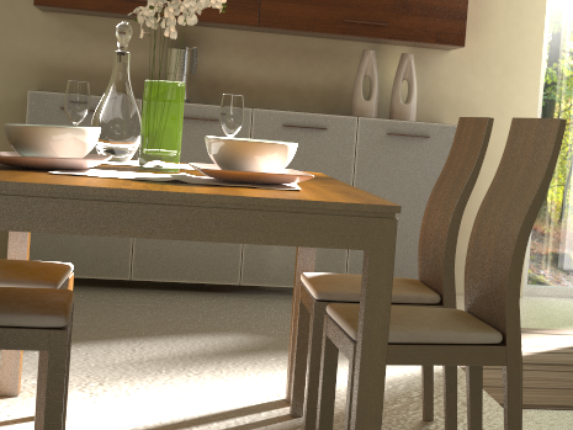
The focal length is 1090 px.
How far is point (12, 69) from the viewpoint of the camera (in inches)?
243

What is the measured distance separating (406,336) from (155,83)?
1.02 metres

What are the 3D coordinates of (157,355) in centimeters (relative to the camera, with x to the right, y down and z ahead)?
(-50, 55, 442)

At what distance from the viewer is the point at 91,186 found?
232 cm

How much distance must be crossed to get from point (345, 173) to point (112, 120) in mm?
2822

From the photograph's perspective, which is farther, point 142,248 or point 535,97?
point 535,97

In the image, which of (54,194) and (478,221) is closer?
(54,194)

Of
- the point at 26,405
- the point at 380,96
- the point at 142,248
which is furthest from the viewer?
the point at 380,96

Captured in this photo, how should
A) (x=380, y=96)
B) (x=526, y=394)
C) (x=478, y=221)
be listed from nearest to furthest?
(x=478, y=221), (x=526, y=394), (x=380, y=96)

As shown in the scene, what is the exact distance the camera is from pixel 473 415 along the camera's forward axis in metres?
3.04

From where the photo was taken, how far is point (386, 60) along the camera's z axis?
6363mm

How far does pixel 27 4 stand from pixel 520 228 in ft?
13.7

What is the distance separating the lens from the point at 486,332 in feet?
8.84

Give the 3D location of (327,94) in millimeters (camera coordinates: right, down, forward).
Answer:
(236, -701, 6348)

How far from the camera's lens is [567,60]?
6.59 m

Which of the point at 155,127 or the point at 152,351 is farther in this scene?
the point at 152,351

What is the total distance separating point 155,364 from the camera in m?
4.27

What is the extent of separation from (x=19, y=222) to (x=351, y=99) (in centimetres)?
421

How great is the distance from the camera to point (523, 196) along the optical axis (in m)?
2.74

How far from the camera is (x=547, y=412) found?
151 inches

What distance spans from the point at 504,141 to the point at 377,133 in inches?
35.8

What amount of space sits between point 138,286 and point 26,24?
5.12 ft

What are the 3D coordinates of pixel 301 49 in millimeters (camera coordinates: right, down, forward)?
(86, -952, 6311)
